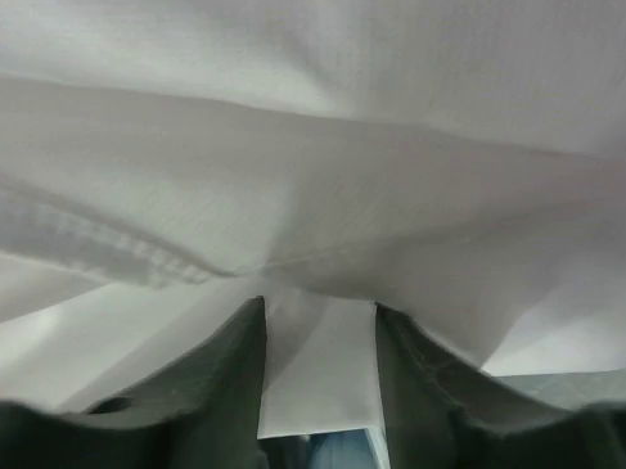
[request] whats closer to the camera point (554, 321) or point (328, 194)
[reply] point (328, 194)
[request] Between point (138, 332) and point (197, 167), what's the distance, in mm? Roughly is fine. Just the number.
[reply] 53
[request] From the camera's point of view, how much farther is point (138, 332) than point (197, 167), in mm? Roughly is fine. Just the number.
[reply] 22
[request] Straight-line distance, point (347, 180) to point (618, 249), in mm? Roughly is fine. Just the number.
[reply] 79
[request] Depth reading at point (618, 249), in mm? Roughly is fine. Just the number.
[reply] 135
[request] i need the depth for point (333, 289)
Answer in mm. Roughly is fine. Just the number.
[reply] 138
[request] Give me the range from the camera to point (347, 180). Answer in mm. Roughly is fine. Just the number.
[reply] 122
